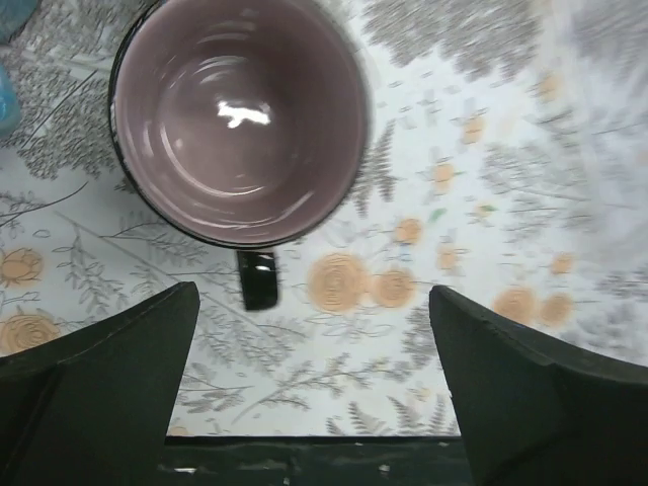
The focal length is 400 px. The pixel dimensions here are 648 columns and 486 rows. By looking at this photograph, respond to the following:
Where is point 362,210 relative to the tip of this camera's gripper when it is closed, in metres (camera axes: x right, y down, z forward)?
(0.030, -0.041, 0.097)

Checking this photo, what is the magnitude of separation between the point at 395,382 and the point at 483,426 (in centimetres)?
19.0

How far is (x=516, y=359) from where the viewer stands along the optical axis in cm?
8.7

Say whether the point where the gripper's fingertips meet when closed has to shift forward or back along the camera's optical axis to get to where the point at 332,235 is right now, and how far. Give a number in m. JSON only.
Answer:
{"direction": "forward", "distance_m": 0.096}

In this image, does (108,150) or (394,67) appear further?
(394,67)

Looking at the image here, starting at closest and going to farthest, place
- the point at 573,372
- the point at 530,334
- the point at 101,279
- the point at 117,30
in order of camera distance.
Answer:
1. the point at 573,372
2. the point at 530,334
3. the point at 117,30
4. the point at 101,279

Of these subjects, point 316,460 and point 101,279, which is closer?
point 101,279

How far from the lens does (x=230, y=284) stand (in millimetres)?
235

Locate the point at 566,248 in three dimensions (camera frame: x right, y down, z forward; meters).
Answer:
(0.191, 0.001, 0.301)

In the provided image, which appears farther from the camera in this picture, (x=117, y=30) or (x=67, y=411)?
(x=117, y=30)

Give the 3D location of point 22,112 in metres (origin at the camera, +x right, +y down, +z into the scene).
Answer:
(-0.140, -0.064, 0.187)

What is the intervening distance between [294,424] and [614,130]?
0.311m

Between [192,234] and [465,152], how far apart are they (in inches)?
7.53

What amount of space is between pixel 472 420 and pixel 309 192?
94mm

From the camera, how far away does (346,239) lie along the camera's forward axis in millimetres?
249

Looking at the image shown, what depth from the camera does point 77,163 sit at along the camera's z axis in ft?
0.650

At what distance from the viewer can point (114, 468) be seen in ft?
0.303

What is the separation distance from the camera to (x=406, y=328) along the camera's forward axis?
278 mm

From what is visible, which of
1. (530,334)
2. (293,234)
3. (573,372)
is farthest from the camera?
(293,234)

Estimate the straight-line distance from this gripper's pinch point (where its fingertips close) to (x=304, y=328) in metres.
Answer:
0.112

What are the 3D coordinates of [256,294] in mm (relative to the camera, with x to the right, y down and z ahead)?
(-26, 20, 172)

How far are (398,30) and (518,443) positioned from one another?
0.218 meters

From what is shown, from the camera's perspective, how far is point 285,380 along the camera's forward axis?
262 mm

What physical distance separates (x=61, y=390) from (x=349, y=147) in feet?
0.377

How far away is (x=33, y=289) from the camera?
0.206 m

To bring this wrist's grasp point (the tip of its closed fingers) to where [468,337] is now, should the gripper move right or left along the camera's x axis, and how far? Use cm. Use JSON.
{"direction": "right", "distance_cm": 4.5}

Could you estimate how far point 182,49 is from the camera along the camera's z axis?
5.28 inches
